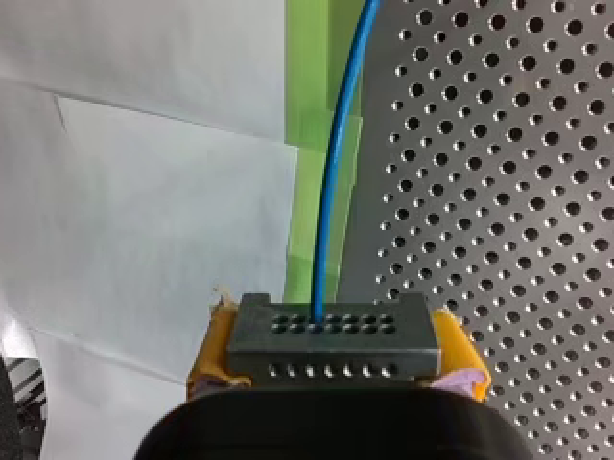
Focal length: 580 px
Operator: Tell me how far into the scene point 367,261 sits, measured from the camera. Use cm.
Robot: Roughly 40.1cm.
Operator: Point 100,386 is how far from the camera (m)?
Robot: About 0.574m from the camera.
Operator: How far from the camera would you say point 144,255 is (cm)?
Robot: Maybe 48.1cm.
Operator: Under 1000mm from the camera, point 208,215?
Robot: yes
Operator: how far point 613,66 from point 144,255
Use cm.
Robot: Looks like 36.1cm.
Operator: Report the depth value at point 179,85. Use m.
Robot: The camera is 0.404m from point 179,85.
